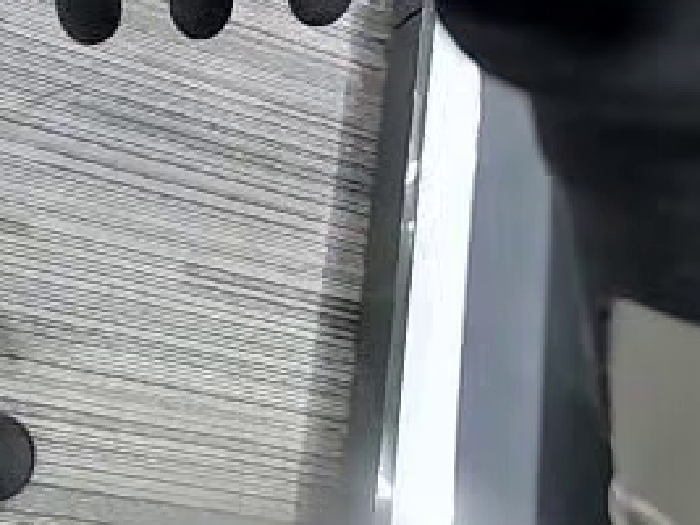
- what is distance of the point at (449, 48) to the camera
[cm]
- 54.9 centimetres
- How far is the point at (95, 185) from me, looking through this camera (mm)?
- 551 millimetres
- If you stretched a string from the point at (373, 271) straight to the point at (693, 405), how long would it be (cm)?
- 53.1 centimetres
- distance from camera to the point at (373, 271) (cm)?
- 60.5 centimetres
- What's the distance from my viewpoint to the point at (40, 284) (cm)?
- 53.0 centimetres
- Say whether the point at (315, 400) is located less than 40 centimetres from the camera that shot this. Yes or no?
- no
